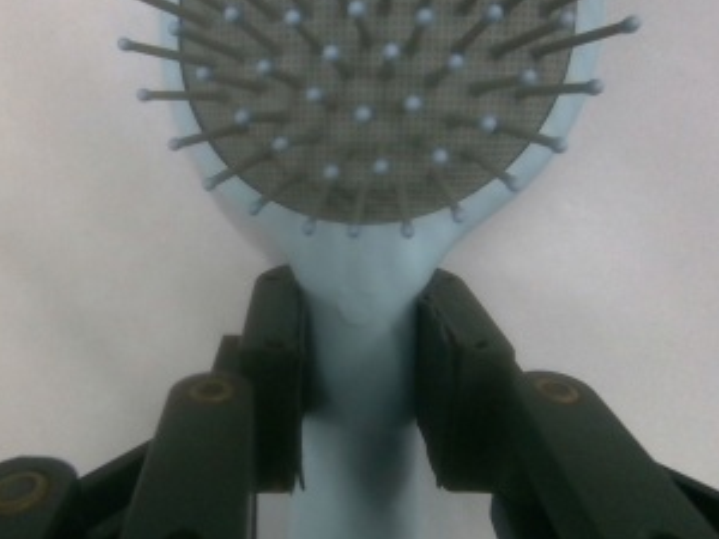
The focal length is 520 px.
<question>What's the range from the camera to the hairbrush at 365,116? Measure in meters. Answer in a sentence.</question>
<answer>It's roughly 0.078 m from the lens.</answer>
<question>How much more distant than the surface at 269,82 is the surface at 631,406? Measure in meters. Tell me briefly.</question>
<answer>Roughly 0.047 m.</answer>
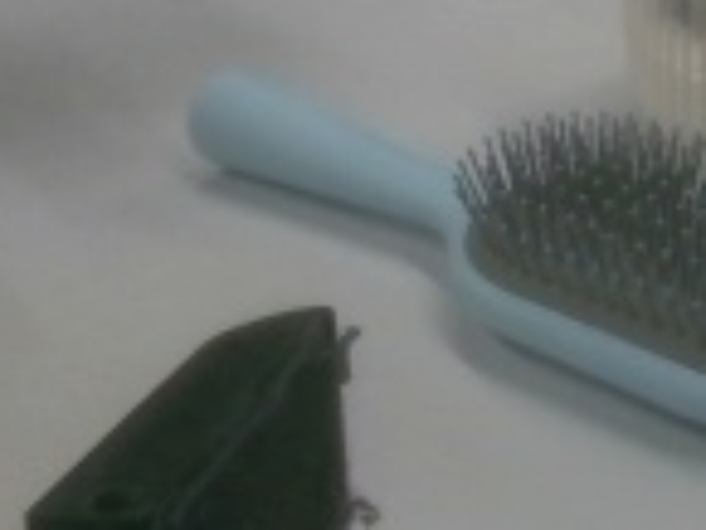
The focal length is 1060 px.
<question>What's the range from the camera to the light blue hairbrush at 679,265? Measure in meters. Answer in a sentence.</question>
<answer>It's roughly 0.228 m from the lens.</answer>
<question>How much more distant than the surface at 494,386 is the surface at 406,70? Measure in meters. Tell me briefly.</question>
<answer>Roughly 0.160 m.</answer>
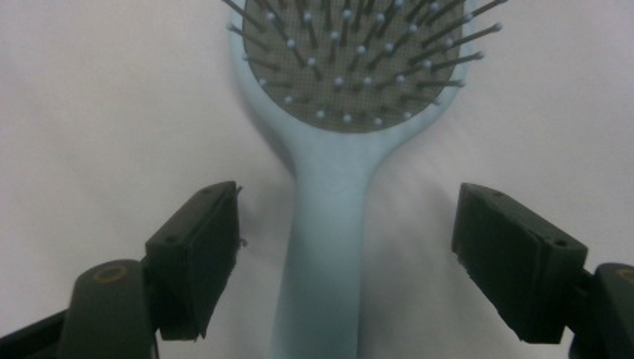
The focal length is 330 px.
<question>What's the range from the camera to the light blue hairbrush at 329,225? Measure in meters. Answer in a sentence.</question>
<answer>It's roughly 0.087 m from the lens.</answer>
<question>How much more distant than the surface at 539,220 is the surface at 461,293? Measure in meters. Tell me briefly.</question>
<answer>Roughly 0.045 m.</answer>
